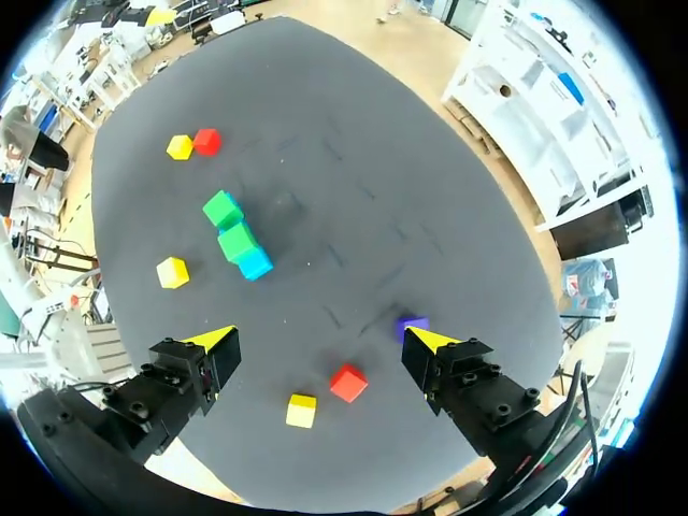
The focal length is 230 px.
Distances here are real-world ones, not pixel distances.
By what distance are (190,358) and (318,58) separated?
51.4cm

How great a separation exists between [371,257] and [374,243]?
0.018m

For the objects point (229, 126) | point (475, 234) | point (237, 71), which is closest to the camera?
point (475, 234)

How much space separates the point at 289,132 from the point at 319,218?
146mm

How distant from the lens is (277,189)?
11.30 inches

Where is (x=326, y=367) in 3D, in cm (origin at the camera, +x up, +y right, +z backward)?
(-14.0, -0.4, -24.8)

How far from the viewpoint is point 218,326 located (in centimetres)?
25.4

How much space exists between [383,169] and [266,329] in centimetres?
25.9

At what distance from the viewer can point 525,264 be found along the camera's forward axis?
0.895 ft

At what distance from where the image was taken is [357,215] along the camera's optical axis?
0.282 m

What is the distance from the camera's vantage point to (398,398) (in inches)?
9.50

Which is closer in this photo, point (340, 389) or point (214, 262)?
point (340, 389)

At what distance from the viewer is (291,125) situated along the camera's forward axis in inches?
12.09

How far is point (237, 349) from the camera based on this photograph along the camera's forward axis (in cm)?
10.3

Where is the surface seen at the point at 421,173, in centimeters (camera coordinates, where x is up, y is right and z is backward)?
(11.0, 13.3, -29.5)

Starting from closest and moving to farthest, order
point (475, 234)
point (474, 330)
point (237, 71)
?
1. point (474, 330)
2. point (475, 234)
3. point (237, 71)

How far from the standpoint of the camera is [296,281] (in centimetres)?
26.6

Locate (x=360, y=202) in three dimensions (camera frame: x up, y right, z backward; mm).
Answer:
(61, 40, -285)

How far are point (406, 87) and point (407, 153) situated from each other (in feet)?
0.550

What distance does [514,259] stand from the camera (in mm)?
274

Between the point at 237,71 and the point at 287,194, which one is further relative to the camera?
the point at 237,71

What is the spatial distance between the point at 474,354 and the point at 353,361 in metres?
0.212

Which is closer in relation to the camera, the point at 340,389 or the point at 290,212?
the point at 340,389
